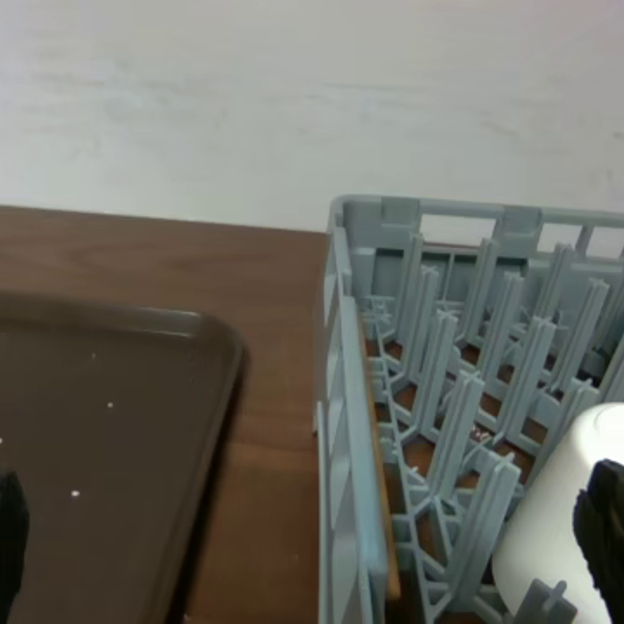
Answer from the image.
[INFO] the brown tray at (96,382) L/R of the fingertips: Left
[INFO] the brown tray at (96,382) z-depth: 37.3 centimeters
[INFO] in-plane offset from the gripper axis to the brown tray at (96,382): 13.2 centimeters to the left / 12.8 centimeters down
